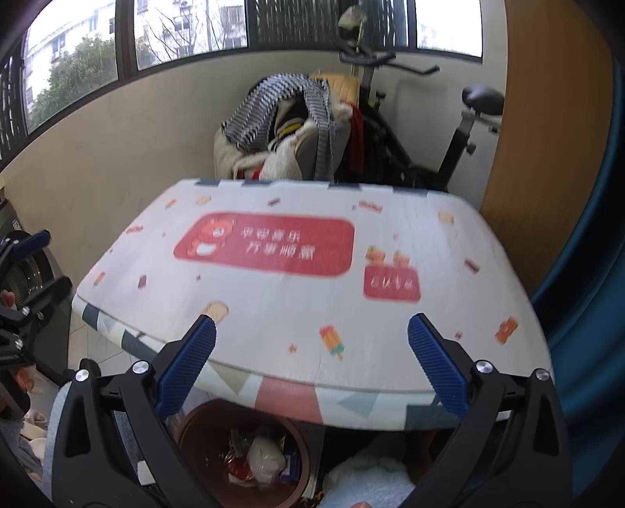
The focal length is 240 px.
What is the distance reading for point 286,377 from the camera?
0.887ft

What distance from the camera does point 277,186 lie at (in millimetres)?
668

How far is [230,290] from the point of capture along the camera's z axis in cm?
38.3

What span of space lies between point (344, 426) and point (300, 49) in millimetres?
1729

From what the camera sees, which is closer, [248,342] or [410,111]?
[248,342]

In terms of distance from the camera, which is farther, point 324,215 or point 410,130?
point 410,130

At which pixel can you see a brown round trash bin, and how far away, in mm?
(203, 430), 373 mm

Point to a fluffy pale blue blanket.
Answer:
(374, 480)

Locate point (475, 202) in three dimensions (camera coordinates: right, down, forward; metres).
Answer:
(0.847, -0.251, 1.034)

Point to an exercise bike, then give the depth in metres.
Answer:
(461, 129), 0.735 metres

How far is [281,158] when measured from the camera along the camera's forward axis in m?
0.790

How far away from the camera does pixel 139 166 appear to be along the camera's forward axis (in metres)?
0.935

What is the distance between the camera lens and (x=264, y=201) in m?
0.601

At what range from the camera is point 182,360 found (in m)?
0.076

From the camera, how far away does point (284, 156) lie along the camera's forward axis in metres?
0.781

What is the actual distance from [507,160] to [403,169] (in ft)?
1.618

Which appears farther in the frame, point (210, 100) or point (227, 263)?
point (210, 100)

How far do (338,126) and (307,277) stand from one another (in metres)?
0.696

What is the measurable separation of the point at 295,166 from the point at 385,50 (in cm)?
117.3

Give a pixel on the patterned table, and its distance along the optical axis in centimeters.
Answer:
(312, 296), 36.8 centimeters

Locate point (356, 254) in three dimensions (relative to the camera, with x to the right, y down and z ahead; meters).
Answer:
(0.079, 0.007, 0.437)
